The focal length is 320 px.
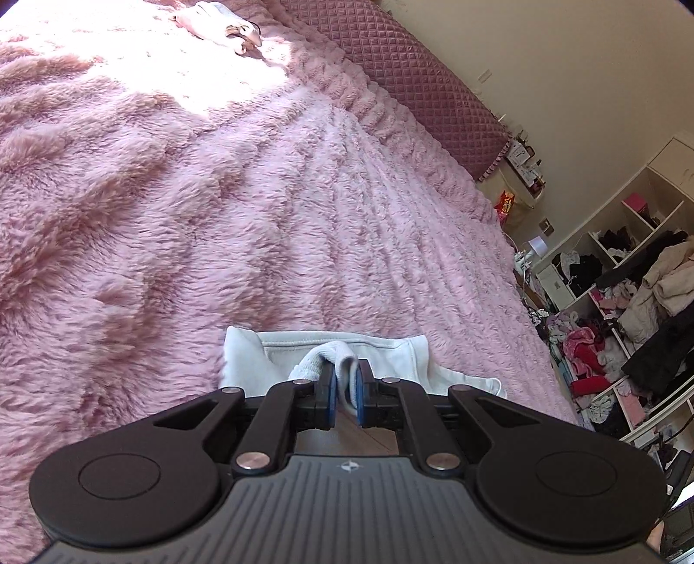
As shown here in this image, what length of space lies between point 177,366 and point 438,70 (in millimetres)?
1814

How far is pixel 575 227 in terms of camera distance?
2239mm

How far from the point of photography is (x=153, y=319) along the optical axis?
5.96 inches

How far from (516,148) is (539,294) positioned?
0.924 m

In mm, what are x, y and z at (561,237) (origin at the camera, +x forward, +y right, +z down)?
(2312, 1828, -433)

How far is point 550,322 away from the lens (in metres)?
2.164

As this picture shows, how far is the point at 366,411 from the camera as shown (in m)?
0.099

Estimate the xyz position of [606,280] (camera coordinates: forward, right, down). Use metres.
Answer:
(1.914, 1.996, -0.061)

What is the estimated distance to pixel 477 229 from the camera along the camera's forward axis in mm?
1207

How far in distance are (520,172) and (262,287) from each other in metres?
2.031

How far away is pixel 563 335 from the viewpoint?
202.4 cm

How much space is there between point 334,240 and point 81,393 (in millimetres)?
294

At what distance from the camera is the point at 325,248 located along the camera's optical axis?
0.329 meters

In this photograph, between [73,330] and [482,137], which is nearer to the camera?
[73,330]

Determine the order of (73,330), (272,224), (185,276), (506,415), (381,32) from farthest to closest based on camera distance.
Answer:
(381,32) → (272,224) → (185,276) → (73,330) → (506,415)

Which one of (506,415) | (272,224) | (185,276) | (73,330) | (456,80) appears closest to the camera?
(506,415)

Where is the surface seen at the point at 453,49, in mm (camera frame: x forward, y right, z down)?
(1467, 631, -1424)

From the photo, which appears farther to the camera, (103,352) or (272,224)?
(272,224)

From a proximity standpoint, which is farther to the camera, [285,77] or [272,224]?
[285,77]

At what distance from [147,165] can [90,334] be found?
163 mm

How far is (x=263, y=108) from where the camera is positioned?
1.641 feet

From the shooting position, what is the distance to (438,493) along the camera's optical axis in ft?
0.164

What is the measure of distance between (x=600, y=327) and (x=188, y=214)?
2.607 meters
